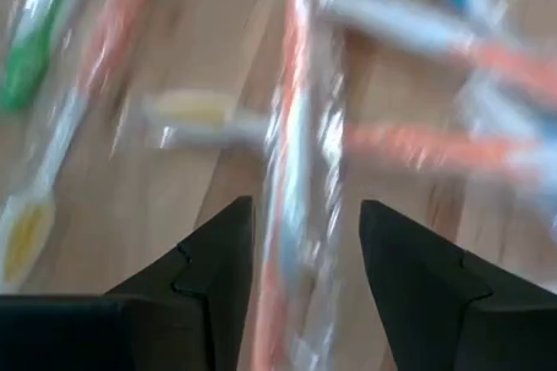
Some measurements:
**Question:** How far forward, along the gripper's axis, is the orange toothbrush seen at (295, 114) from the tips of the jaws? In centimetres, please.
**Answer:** 3.3 centimetres

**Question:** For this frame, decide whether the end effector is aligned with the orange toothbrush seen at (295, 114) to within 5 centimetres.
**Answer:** Yes

